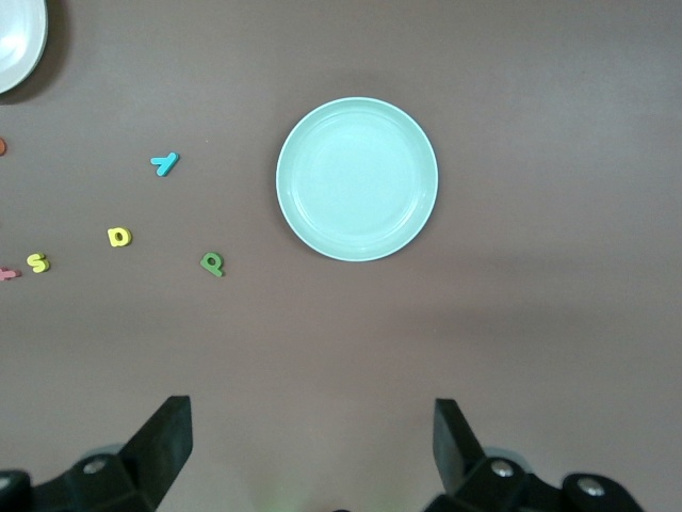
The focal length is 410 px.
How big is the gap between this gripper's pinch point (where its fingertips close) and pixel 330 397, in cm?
46.1

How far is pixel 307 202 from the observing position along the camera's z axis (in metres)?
0.529

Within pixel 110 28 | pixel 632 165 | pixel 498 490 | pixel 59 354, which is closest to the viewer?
pixel 498 490

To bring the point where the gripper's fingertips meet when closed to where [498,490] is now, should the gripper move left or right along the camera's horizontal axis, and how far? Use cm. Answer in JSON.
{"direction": "right", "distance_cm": 4.7}

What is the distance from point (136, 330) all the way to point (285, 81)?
1.287 feet

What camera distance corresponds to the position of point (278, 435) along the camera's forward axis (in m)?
0.617

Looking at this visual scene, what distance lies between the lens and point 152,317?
0.572m

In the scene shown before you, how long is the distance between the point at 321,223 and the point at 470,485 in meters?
0.452

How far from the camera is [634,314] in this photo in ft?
1.882

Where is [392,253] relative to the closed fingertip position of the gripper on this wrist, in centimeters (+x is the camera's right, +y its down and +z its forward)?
(7.6, -6.6, 38.8)

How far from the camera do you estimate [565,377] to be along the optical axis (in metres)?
0.595

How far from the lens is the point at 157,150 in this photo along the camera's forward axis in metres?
0.520

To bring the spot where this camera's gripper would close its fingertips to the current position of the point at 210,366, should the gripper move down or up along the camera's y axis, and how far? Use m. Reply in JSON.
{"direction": "down", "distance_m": 0.096}

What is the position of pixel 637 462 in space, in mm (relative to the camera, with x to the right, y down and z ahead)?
(452, 314, 628)

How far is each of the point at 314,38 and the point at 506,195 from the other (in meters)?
0.309

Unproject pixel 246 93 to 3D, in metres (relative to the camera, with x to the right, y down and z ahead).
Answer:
(-0.119, -0.202, 0.505)

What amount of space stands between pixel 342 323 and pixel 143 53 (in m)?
0.423

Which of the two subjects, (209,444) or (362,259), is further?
(209,444)

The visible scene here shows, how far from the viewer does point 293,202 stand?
0.525 metres

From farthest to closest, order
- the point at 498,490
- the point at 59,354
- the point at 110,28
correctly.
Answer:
the point at 59,354, the point at 110,28, the point at 498,490

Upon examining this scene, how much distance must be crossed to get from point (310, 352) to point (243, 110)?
33.5cm

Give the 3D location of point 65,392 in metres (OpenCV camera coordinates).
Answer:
(-0.408, 0.197, 0.598)

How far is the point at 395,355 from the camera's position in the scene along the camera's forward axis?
23.09 inches

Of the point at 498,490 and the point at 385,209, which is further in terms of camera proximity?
the point at 385,209

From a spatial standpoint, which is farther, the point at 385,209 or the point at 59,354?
the point at 59,354

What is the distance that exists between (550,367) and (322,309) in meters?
0.340

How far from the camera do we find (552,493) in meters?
0.102
